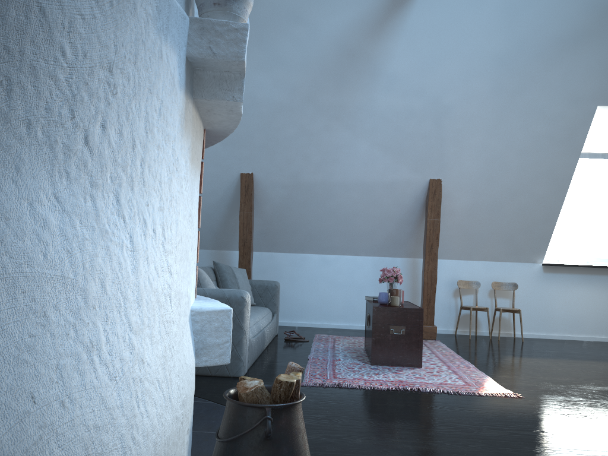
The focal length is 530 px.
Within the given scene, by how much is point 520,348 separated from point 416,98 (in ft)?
9.62

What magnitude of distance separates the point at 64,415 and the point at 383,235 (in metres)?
5.96

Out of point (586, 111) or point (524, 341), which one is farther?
point (524, 341)

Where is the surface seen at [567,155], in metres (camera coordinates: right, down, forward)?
(2.92, -0.80, 5.83)

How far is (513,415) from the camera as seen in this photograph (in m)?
3.04

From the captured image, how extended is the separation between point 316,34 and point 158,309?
444 cm

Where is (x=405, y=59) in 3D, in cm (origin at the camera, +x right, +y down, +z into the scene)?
(102, -170, 532)

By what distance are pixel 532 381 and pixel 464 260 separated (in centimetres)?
291

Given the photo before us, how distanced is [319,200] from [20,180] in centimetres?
546

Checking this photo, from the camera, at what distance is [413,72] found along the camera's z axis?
17.7 ft

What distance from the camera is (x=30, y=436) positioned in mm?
804

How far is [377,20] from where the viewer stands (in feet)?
16.8

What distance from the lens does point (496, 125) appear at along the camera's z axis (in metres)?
5.68

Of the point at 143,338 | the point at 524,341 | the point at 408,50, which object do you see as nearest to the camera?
the point at 143,338

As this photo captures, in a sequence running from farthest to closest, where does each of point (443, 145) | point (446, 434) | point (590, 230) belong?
point (590, 230) → point (443, 145) → point (446, 434)

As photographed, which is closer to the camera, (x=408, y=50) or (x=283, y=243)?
(x=408, y=50)

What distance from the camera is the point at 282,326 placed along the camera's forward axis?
683 centimetres

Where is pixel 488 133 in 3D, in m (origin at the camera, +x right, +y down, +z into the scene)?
(2.02, -1.03, 5.74)

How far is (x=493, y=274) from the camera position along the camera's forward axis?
267 inches

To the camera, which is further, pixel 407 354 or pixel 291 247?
pixel 291 247

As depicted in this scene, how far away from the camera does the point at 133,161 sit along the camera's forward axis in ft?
4.39

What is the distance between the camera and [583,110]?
217 inches

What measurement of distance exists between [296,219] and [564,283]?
3516 mm
